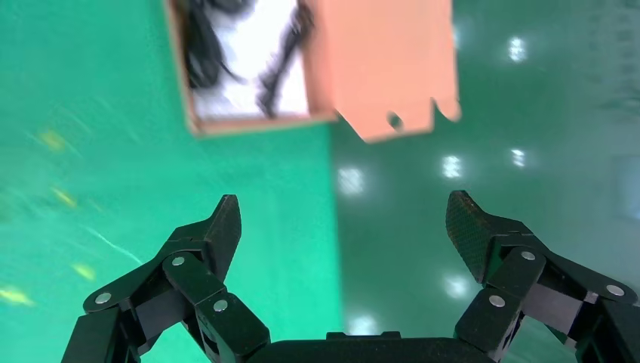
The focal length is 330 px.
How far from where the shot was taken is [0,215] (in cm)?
30.1

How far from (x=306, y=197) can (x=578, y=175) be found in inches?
24.74

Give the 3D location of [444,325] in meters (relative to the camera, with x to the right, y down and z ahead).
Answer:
(0.238, 0.274, 0.639)

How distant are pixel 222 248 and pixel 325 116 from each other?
1.180 feet

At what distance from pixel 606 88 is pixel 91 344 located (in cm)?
95.7

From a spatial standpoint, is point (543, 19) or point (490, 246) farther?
point (543, 19)

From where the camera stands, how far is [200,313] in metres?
0.08

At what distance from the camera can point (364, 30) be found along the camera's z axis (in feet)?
1.49

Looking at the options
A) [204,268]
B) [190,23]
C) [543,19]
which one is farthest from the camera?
[543,19]

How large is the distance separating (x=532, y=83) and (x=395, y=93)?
36.1 cm

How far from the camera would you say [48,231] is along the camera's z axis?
31.9cm

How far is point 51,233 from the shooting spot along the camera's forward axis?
32.0 centimetres

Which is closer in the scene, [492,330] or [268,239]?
[492,330]

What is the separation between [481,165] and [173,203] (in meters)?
0.55

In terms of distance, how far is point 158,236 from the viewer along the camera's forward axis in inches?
14.60

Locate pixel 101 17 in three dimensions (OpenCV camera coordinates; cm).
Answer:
(-23.1, -17.5, 34.0)

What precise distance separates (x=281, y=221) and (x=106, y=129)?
229 millimetres

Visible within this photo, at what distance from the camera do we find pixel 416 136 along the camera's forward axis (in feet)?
1.87

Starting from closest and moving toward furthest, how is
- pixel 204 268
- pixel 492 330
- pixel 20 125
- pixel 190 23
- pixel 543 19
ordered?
pixel 492 330, pixel 204 268, pixel 20 125, pixel 190 23, pixel 543 19

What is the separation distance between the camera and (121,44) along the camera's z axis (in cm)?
35.0

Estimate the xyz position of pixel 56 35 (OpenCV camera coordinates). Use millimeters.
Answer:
(-261, -146, 320)

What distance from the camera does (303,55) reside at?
46.2 centimetres

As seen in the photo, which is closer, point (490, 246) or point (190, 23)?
point (490, 246)
